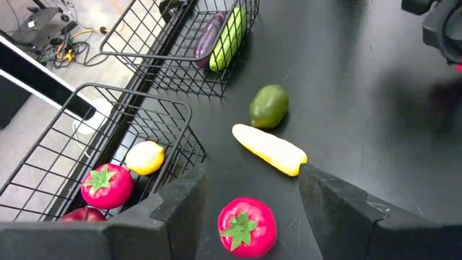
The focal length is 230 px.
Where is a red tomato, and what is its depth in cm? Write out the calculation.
Pixel: (247, 230)
Edges: (218, 227), (276, 227)
Apparent span = 276 - 218 = 58 px
True span ~ 6.7 cm
Distance from the camera = focal length * true span / apparent span = 230 * 6.7 / 58 = 26.6 cm
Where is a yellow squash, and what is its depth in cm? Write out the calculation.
Pixel: (271, 148)
Edges: (261, 157), (274, 137)
Apparent span = sqrt((274 - 261)**2 + (157 - 137)**2) = 24 px
True span ~ 3.4 cm
Distance from the camera = focal length * true span / apparent span = 230 * 3.4 / 24 = 32.6 cm
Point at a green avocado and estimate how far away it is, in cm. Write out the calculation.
Pixel: (268, 107)
Edges: (268, 85), (268, 128)
Apparent span = 128 - 85 = 43 px
True span ~ 6.6 cm
Distance from the camera = focal length * true span / apparent span = 230 * 6.6 / 43 = 35.3 cm
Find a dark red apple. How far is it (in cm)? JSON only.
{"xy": [84, 214], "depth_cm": 33.5}
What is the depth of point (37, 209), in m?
1.55
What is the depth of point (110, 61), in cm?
210.8
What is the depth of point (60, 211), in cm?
38.8
